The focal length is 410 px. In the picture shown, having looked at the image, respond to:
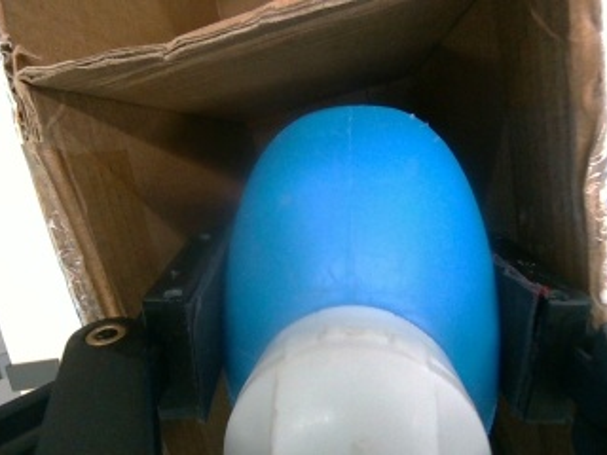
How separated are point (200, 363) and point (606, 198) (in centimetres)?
7.4

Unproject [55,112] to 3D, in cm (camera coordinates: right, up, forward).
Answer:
(-4.9, 2.3, 8.1)

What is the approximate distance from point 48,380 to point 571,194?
35.8cm

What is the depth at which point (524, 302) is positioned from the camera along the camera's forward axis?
0.238 ft

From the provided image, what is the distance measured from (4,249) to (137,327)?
290mm

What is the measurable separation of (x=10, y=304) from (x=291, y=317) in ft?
1.037

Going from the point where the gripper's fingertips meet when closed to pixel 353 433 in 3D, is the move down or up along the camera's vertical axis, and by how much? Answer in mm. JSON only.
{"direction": "down", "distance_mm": 17}

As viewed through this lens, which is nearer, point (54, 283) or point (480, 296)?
point (480, 296)

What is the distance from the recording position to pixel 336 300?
0.070 m

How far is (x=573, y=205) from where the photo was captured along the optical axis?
0.073 metres

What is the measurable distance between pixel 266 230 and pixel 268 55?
0.042m

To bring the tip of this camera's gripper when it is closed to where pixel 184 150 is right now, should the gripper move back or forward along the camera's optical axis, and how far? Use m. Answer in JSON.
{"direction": "forward", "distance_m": 0.026}

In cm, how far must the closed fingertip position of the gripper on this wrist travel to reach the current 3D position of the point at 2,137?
27.6

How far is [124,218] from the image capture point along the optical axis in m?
0.099

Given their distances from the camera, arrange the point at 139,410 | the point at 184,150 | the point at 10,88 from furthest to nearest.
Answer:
the point at 184,150 → the point at 10,88 → the point at 139,410

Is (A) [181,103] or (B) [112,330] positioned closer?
(B) [112,330]

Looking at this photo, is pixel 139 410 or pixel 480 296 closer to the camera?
pixel 139 410

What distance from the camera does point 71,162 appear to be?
0.084 meters

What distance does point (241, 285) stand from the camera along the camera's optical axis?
80 mm

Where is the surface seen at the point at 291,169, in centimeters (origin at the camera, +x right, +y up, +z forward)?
(-0.2, 1.2, 8.3)

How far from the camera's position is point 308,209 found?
7.7cm

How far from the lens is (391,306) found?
0.228 feet

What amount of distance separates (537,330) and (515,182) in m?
0.031

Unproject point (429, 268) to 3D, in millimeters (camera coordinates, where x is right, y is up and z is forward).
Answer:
(22, -7, 73)

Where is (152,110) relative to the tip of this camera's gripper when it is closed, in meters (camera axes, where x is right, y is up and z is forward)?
(-0.053, 0.041, 0.003)

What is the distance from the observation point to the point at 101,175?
0.093m

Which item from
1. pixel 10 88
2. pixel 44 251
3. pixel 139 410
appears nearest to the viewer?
pixel 139 410
